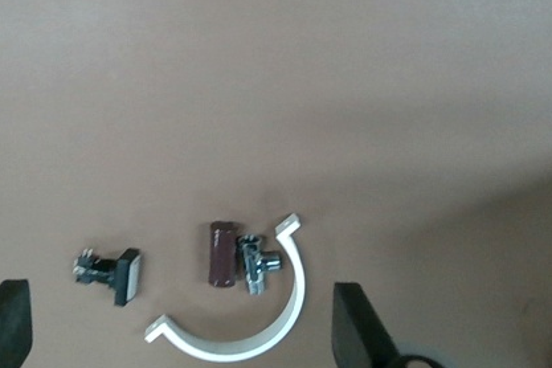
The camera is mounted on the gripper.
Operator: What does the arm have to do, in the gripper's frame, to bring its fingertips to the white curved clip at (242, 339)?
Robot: Move 4.1 cm right, 20.8 cm down and 36.4 cm forward.
